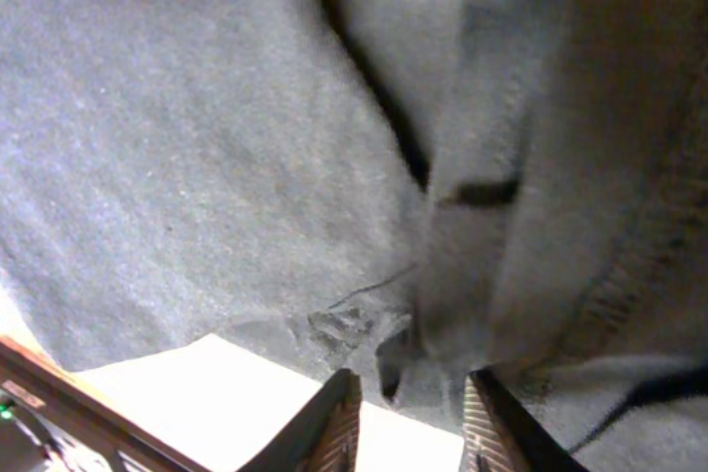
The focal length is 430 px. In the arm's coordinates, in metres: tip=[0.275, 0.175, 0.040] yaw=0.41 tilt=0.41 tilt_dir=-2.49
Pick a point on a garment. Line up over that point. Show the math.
Garment: pixel (607, 244)
Where the gripper would land: (447, 323)
Error right in the picture: about 0.033 m
Error up in the picture: about 0.031 m
Picture right, in the arm's axes = (cos(yaw), sin(yaw)) = (cos(0.41), sin(0.41)) = (0.917, 0.399)
Picture up, in the arm's axes = (-sin(yaw), cos(yaw)) = (-0.399, 0.917)
Move = error right * picture right + error up * picture up = 0.033 * (0.917, 0.399) + 0.031 * (-0.399, 0.917) = (0.018, 0.042) m
New position = tip + move = (0.275, 0.175) + (0.018, 0.042) = (0.293, 0.217) m
Distance to move = sqrt(0.018^2 + 0.042^2) = 0.046 m
Lined up to begin with (within 0.02 m)? 0.046 >= 0.02, so no
